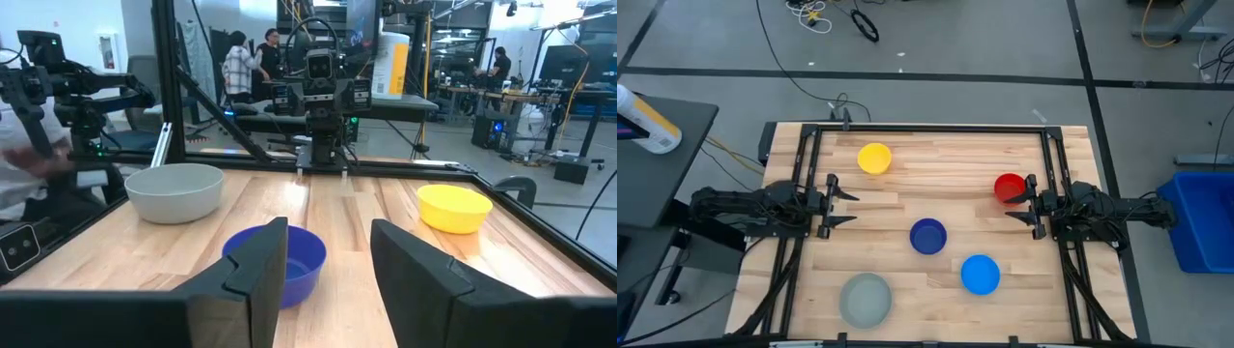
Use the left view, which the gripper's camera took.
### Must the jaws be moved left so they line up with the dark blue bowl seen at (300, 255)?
Yes

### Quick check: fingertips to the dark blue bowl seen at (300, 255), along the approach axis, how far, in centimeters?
Still 24.7 cm.

